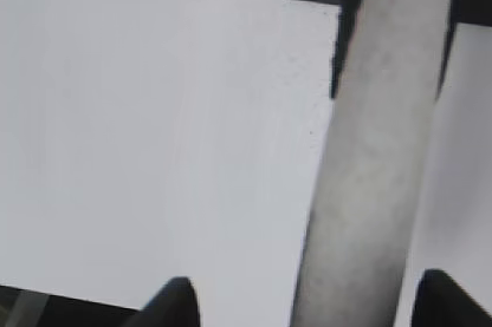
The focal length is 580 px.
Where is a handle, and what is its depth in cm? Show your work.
Location: (371, 209)
Opposite edges: (311, 211), (412, 230)
Apparent size = sqrt((412 - 311)**2 + (230 - 211)**2) = 103 px
True size ~ 1.6 cm
Depth = focal length * true size / apparent size = 580 * 1.6 / 103 = 9.0 cm
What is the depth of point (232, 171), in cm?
24.9
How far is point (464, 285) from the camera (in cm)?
26.0
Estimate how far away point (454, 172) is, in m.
0.236
